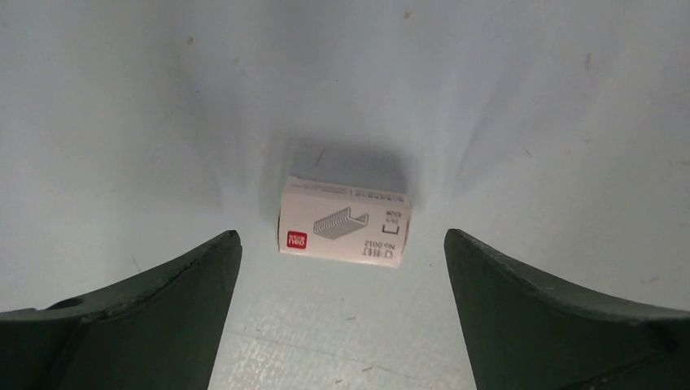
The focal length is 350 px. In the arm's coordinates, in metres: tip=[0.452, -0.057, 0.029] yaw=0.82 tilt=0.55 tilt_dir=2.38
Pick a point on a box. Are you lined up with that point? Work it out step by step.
Box: pixel (343, 223)
Going straight down, the gripper lands at: (341, 234)
Offset right in the picture ≈ 0.001 m
Offset up in the picture ≈ 0.005 m
Picture right, in the arm's axes = (cos(yaw), sin(yaw)) = (cos(0.82), sin(0.82)) = (0.682, 0.731)
Picture up, in the arm's axes = (-sin(yaw), cos(yaw)) = (-0.731, 0.682)
Move = offset right × picture right + offset up × picture up = 0.001 × (0.682, 0.731) + 0.005 × (-0.731, 0.682) = (-0.003, 0.004) m
Goal = tip + move = (0.452, -0.057) + (-0.003, 0.004) = (0.449, -0.053) m
Distance to move = √((-0.003)² + 0.004²) = 0.005 m
Lined up (within 0.02 m)? 0.005 < 0.02, so yes
